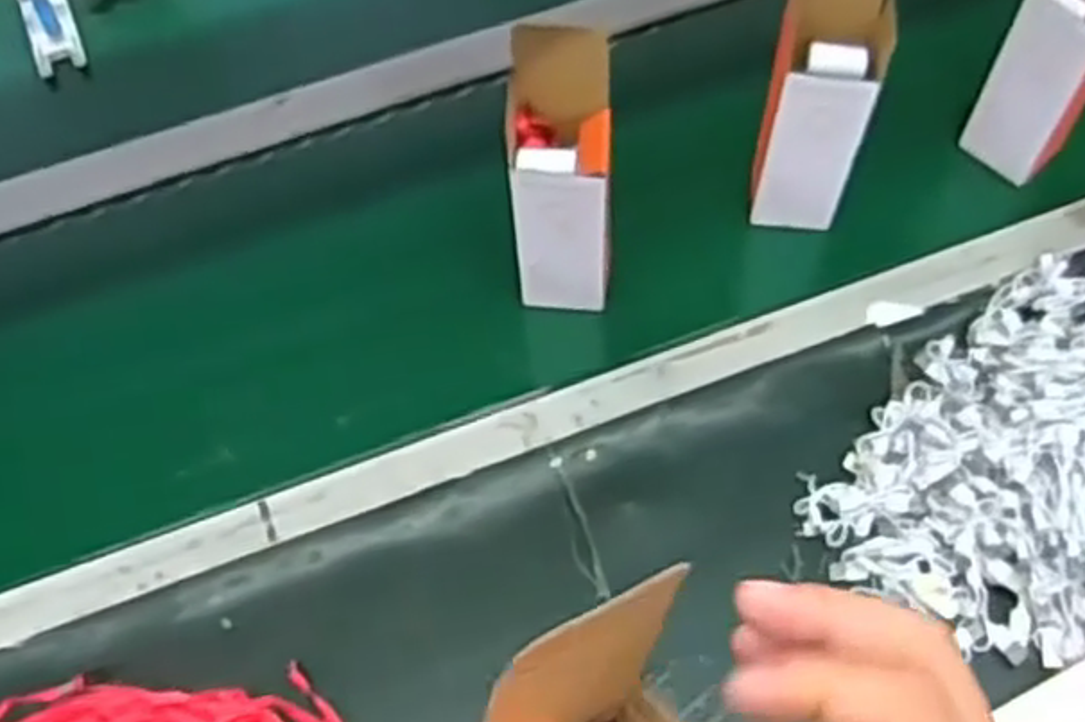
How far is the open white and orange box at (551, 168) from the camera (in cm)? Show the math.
Edge pixels: (558, 25), (558, 310)
Actual size ~ 20.0 cm
Apparent size = 310 - 25 = 285 px
Focal length ~ 1170 px
Distance = focal length * actual size / apparent size = 1170 * 20.0 / 285 = 82.1 cm
